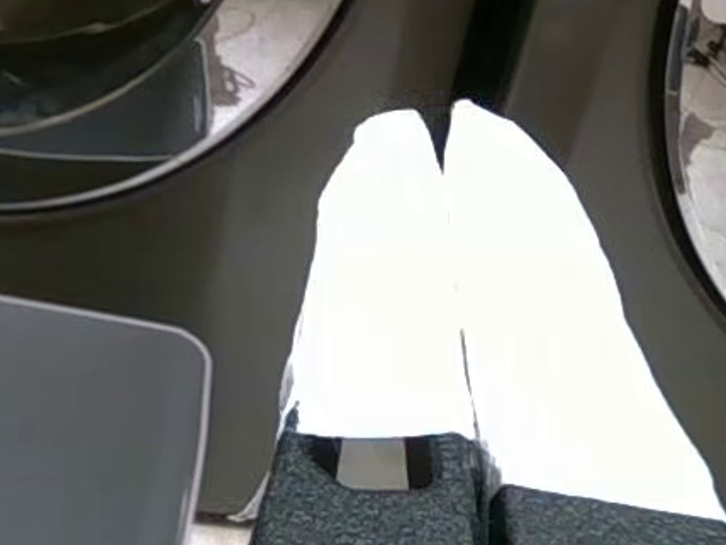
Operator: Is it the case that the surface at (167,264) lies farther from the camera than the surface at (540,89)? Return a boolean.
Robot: True
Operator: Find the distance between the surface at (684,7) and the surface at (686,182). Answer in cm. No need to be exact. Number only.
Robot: 11
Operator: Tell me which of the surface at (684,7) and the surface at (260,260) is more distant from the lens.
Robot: surface at (260,260)
